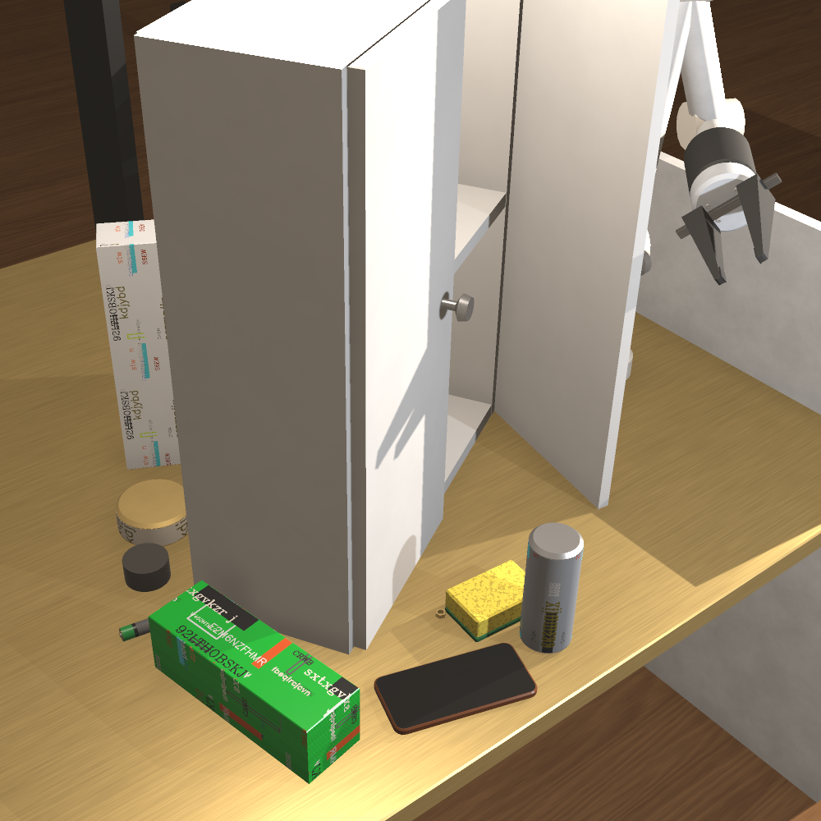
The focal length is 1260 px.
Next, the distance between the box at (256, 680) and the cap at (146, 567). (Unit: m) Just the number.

0.24

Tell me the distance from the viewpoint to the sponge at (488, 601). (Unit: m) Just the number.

1.28

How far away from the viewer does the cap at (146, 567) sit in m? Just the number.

1.32

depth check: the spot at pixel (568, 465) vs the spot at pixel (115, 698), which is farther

spot at pixel (568, 465)

